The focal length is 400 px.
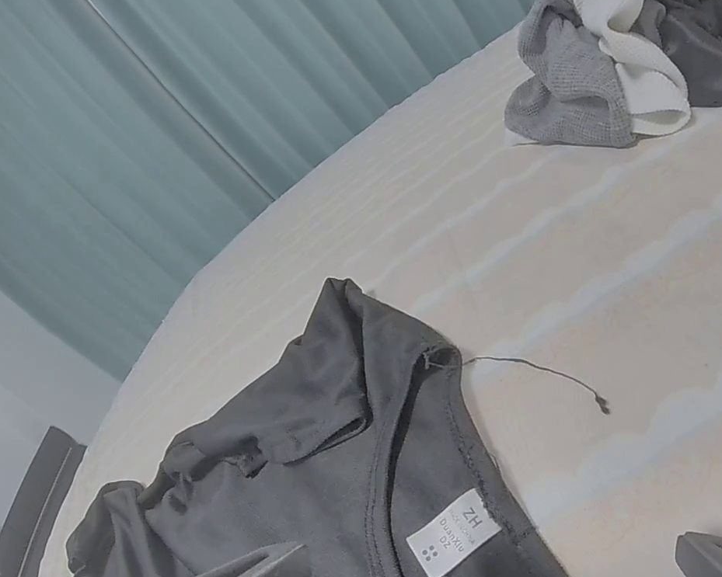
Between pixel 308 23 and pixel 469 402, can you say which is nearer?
pixel 469 402

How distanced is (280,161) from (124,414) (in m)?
1.125

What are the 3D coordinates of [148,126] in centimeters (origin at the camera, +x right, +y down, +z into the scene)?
(-88.1, -65.6, 159.2)

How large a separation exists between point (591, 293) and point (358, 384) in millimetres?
136

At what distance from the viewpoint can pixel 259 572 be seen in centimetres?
7.3

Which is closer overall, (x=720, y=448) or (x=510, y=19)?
(x=720, y=448)

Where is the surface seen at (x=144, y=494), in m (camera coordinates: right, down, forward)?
(-0.218, 0.185, 0.352)

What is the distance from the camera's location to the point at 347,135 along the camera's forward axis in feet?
5.108

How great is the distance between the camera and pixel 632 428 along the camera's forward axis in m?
0.106

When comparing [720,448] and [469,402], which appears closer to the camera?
[720,448]

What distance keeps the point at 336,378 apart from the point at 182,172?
1.717m

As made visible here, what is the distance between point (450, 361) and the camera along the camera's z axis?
18.9 cm

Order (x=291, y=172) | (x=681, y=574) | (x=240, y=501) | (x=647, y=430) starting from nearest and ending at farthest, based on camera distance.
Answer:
1. (x=681, y=574)
2. (x=647, y=430)
3. (x=240, y=501)
4. (x=291, y=172)

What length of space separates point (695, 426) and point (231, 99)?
1728 mm

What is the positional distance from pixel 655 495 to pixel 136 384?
3.556ft

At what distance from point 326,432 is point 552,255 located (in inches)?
6.10

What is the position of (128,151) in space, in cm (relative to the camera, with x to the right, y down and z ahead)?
(-99.9, -58.3, 165.6)

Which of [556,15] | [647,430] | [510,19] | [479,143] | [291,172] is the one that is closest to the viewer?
[647,430]

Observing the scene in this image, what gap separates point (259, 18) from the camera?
1.346 meters

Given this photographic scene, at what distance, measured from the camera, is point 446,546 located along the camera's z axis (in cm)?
12.4

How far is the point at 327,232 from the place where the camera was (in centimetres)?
55.7

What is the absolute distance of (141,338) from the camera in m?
2.249

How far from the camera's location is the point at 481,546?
0.380 feet
